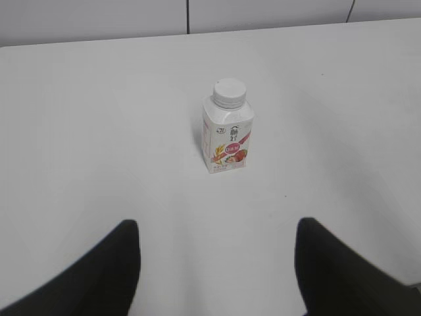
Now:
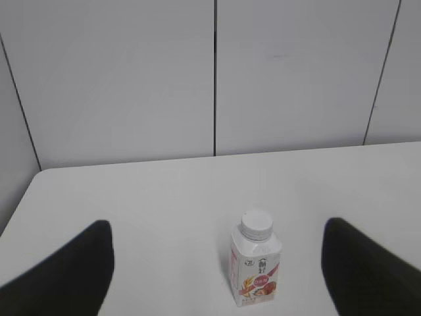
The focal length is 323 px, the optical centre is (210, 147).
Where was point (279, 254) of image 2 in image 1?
[251, 122]
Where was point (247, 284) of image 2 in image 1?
[219, 152]
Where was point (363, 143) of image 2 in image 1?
[346, 20]
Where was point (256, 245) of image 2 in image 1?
[228, 113]
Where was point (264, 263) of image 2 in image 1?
[235, 131]
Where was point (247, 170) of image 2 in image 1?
[223, 48]
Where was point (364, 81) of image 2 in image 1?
out of view
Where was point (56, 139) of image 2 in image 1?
[5, 11]
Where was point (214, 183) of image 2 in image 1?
[187, 62]
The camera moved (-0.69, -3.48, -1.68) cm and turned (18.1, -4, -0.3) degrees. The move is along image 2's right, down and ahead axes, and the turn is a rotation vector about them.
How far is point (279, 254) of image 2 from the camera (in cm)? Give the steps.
Same point in image 1: (251, 122)
Lens distortion: small
Corrected for the turn = (251, 122) rotated by (-18.1, 4, 0.3) degrees = (276, 226)
Shift in y = 226 - 254 = -28 px
Pixels from centre = 226 - 147 = 79 px
Depth = (focal length * move down - pixels from centre * move ahead) / shift = (323 * (-3.48) - 79 * (-1.68)) / (-28) = (-1124.04 - (-132.72)) / (-28) = -991.32 / (-28) = 35.4 cm
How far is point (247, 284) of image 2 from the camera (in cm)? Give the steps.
Same point in image 1: (219, 152)
Lens distortion: small
Corrected for the turn = (219, 152) rotated by (-18.1, 4, 0.3) degrees = (243, 259)
Shift in y = 259 - 284 = -25 px
Pixels from centre = 259 - 147 = 112 px
Depth = (focal length * move down - pixels from centre * move ahead) / shift = (323 * (-3.48) - 112 * (-1.68)) / (-25) = (-1124.04 - (-188.16)) / (-25) = -935.88 / (-25) = 37.4 cm
